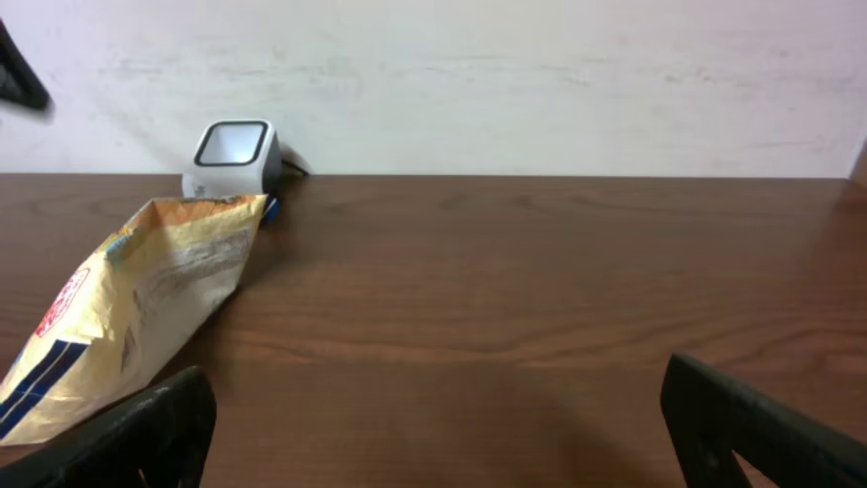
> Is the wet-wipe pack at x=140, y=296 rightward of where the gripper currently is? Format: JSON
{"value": false}
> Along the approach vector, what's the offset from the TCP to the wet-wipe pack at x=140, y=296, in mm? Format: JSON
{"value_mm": 168}
